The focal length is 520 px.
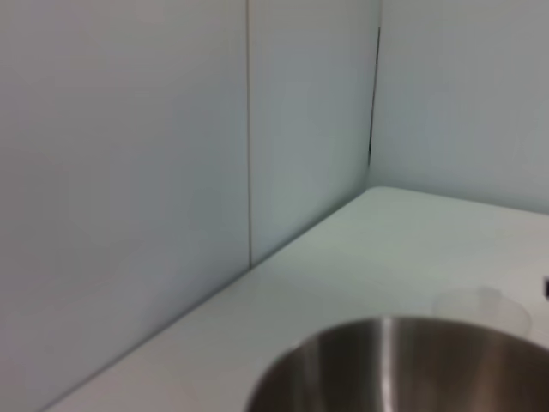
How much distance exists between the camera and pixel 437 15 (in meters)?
0.800

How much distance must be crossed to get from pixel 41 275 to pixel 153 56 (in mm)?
195

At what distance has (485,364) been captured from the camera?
36.7 cm

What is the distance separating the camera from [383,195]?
87.1 centimetres

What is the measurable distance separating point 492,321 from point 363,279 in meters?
0.143

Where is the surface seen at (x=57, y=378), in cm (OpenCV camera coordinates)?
(-16.9, 13.6, 42.3)

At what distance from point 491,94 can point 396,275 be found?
1.182ft

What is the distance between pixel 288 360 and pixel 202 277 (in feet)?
0.787

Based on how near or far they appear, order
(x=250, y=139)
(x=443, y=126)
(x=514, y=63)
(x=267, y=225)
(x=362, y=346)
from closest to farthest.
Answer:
(x=362, y=346), (x=250, y=139), (x=267, y=225), (x=514, y=63), (x=443, y=126)

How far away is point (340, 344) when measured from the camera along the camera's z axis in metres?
0.364

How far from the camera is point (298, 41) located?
0.632 m

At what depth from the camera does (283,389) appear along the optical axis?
0.331 meters

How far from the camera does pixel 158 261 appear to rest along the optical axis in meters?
0.494

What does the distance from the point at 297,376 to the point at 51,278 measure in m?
0.198

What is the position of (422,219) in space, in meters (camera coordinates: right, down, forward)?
(0.226, 0.016, 0.771)

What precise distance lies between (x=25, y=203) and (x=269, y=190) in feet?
1.077

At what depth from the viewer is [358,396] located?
372mm

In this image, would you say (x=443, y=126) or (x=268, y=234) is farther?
(x=443, y=126)

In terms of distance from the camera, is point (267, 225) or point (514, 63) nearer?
point (267, 225)

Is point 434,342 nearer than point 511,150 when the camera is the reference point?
Yes

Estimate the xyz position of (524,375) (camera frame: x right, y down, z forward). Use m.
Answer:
(0.171, 0.112, 0.352)

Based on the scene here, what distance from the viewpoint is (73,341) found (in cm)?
42.8

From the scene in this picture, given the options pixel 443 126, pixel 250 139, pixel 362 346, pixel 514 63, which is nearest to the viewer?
pixel 362 346
